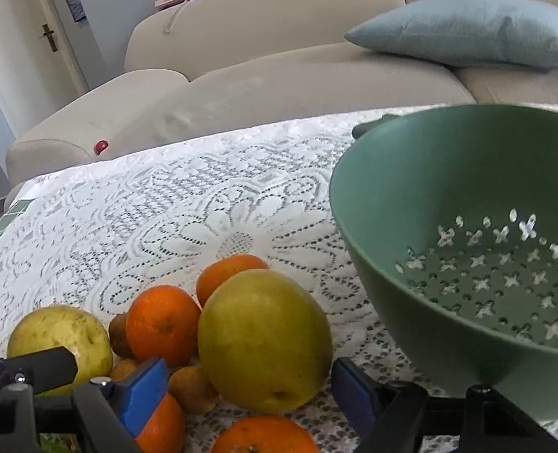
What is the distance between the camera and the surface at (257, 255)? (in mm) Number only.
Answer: 276
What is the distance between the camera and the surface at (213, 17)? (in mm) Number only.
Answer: 1127
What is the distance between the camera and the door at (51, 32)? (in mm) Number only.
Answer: 2263
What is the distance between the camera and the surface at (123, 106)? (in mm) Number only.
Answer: 915
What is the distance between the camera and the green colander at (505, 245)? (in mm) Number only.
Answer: 222
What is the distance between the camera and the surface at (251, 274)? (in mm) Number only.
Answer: 164
